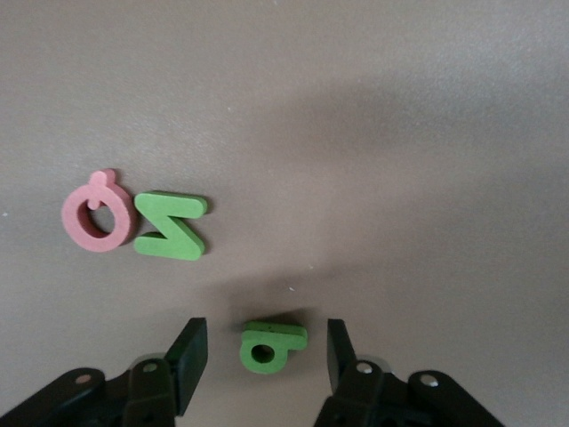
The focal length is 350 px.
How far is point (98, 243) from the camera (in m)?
0.162
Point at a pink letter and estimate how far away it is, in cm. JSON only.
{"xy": [98, 213], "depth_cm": 16.7}
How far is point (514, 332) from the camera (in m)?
0.172
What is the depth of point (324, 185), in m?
0.160
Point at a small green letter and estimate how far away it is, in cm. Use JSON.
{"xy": [271, 344], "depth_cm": 16.9}
